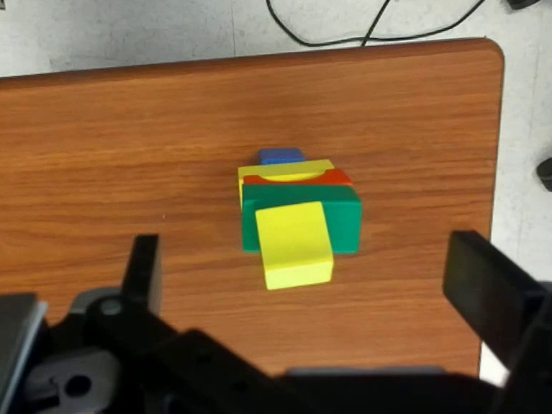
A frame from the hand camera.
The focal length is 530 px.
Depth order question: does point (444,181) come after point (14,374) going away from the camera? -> yes
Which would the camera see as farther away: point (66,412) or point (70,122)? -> point (70,122)
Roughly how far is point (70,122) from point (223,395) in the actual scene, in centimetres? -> about 31.7 cm
